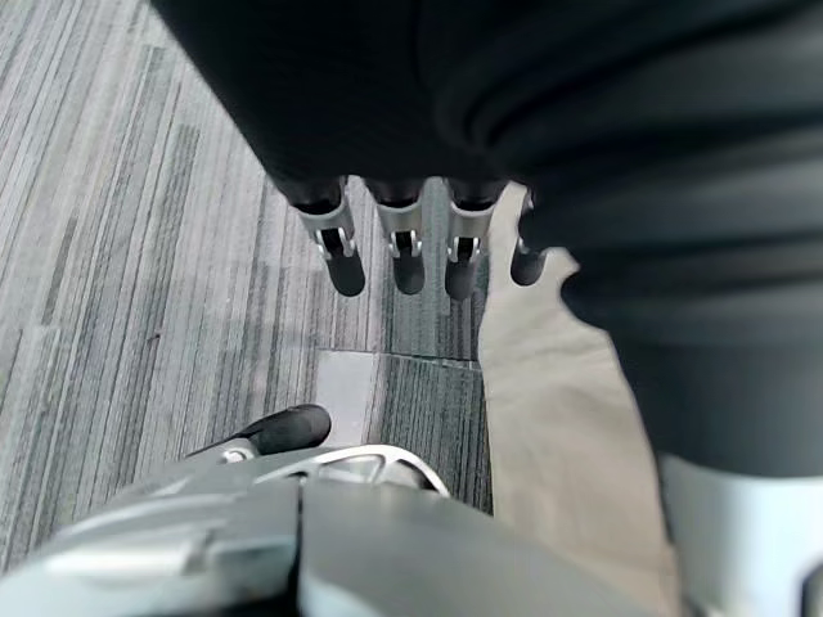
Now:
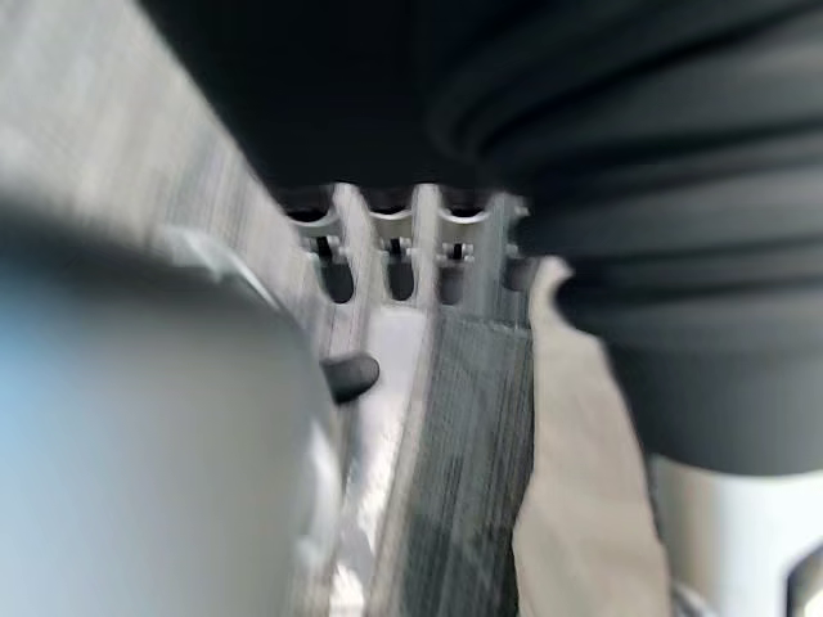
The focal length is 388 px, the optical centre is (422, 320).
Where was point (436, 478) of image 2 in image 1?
hidden
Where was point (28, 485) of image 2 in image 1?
out of view
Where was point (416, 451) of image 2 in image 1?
hidden
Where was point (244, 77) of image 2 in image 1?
on the gripper
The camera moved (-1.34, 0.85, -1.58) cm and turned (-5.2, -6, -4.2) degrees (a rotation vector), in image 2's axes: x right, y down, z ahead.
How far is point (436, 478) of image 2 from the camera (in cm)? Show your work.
Same point in image 1: hidden, so can't triangulate
Estimated depth ≈ 54.5 cm
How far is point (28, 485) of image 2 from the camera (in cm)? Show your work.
Same point in image 1: out of view, so can't triangulate
Estimated depth ≈ 6.1 cm
